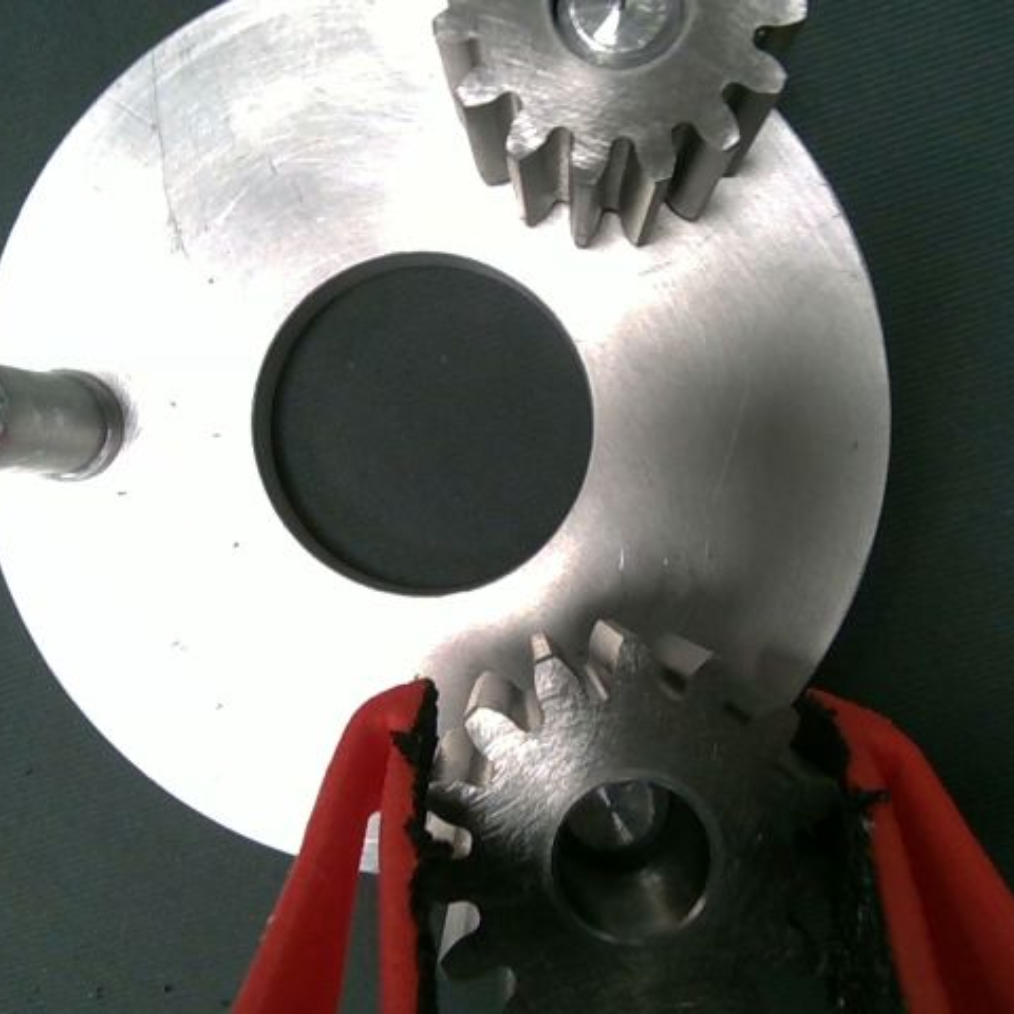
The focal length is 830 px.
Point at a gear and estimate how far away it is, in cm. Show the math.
Position in the image: (620, 106)
Edges: (465, 122), (763, 122)
Size in the image = 763 - 465 = 298 px
True size ≈ 3.5 cm
Depth = focal length * true size / size in the image = 830 * 3.5 / 298 = 9.7 cm
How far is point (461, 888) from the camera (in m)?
0.08
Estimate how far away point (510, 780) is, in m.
0.08
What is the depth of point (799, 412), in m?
0.12
